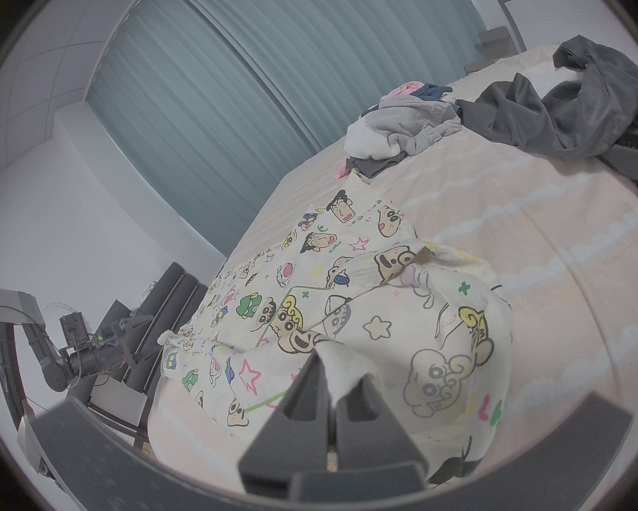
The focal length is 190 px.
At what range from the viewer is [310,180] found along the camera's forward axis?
0.682 meters

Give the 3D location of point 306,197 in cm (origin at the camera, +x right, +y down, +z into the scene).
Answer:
(-3.9, -17.5, 55.3)

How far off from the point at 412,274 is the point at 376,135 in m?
0.312

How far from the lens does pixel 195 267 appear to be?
184.3 centimetres

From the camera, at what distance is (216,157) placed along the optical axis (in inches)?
56.63

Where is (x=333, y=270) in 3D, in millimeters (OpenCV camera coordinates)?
(18, 18, 232)

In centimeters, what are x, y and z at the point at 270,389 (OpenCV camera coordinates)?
(-3.2, 8.6, 10.4)

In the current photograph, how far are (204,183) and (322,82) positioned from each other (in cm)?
138.3

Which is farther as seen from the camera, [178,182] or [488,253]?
[178,182]

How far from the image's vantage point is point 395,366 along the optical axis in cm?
11.4

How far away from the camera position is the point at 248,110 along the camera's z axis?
118.0 cm

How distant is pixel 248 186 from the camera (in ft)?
5.382

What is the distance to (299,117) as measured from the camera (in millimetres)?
1186

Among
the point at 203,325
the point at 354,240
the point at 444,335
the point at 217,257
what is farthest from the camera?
the point at 217,257

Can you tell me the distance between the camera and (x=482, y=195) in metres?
0.160

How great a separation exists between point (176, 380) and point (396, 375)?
1.290 ft

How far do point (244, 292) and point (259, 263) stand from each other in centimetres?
8.8

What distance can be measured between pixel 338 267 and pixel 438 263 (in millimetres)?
118

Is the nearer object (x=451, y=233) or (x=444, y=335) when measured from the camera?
(x=444, y=335)

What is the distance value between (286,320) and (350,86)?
1511mm

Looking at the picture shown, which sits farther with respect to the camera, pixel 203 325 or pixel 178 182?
pixel 178 182

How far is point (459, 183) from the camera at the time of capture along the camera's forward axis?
7.75 inches

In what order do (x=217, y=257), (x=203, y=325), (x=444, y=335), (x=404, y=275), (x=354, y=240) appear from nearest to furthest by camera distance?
(x=444, y=335)
(x=404, y=275)
(x=354, y=240)
(x=203, y=325)
(x=217, y=257)
